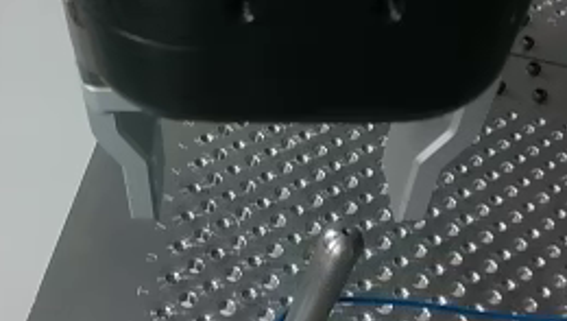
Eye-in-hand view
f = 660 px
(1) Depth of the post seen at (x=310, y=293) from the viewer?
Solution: About 191 mm
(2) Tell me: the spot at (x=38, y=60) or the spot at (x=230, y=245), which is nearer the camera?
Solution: The spot at (x=230, y=245)
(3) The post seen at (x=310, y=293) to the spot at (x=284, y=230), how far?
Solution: About 176 mm
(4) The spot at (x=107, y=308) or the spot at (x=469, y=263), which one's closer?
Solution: The spot at (x=107, y=308)
